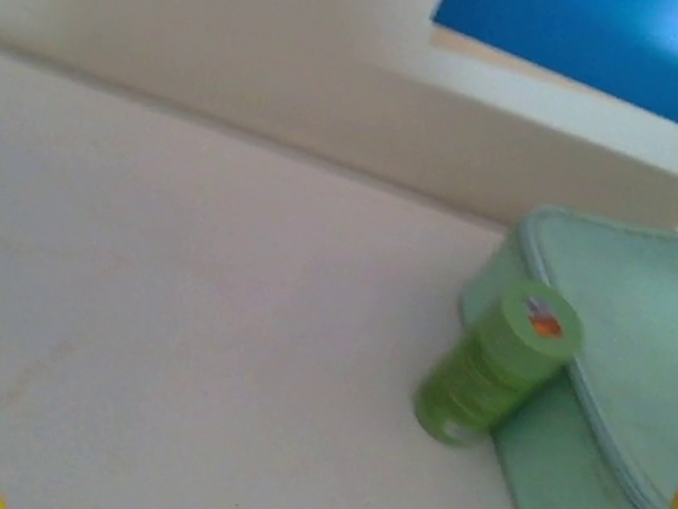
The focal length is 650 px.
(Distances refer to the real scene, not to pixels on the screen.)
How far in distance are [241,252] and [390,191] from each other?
16.4cm

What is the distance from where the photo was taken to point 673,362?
383 mm

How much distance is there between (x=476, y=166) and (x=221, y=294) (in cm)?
26.2

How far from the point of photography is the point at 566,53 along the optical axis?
0.488 metres

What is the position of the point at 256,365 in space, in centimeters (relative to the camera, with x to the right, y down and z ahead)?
(-4.9, 6.6, 38.6)

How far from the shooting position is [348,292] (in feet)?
1.482

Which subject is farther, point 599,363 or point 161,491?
point 599,363

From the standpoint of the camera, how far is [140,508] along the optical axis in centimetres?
30.8

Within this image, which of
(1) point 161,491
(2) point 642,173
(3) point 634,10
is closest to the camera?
(1) point 161,491

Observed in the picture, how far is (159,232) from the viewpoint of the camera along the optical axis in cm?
42.8

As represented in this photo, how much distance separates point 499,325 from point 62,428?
0.227m

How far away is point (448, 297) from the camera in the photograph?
18.98 inches

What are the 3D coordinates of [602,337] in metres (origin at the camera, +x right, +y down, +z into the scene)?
(0.150, 0.047, 0.371)

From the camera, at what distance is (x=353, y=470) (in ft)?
1.187

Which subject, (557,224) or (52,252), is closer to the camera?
(52,252)

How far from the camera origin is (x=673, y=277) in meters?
0.436

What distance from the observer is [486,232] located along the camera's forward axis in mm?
552

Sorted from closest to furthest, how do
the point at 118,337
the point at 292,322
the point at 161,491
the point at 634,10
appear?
the point at 161,491, the point at 118,337, the point at 292,322, the point at 634,10

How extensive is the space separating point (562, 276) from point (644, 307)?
0.058 metres

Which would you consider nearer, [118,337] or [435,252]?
[118,337]

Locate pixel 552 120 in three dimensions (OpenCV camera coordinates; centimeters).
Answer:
(17.0, -10.7, 52.5)

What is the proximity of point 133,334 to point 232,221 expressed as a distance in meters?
0.120

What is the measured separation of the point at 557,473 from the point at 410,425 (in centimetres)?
8.8
